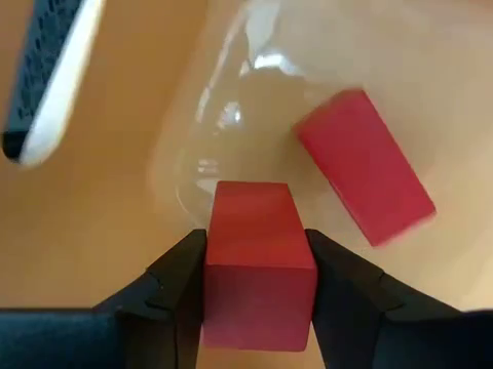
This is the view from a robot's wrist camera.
The red block @ (259, 271) measures 2.7 cm across.
The distance between the lens and the red block @ (259, 271) is 8.3 cm.
